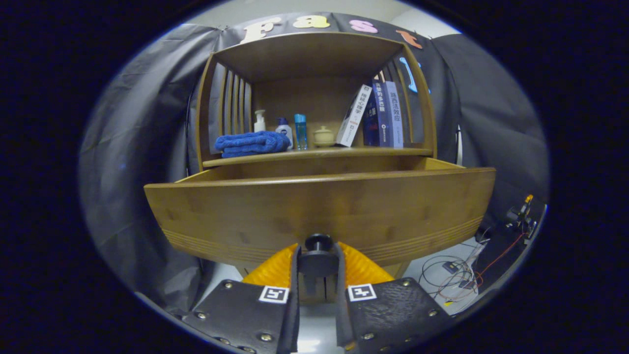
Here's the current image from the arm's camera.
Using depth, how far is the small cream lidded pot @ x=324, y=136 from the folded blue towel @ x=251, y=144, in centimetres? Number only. 26.3
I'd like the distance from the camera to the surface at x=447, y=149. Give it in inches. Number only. 28.3
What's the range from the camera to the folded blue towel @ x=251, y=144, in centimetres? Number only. 34.5
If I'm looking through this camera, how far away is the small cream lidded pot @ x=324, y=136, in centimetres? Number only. 52.4
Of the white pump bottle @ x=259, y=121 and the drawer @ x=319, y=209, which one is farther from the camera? white pump bottle
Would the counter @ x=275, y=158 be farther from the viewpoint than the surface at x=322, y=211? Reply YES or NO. YES
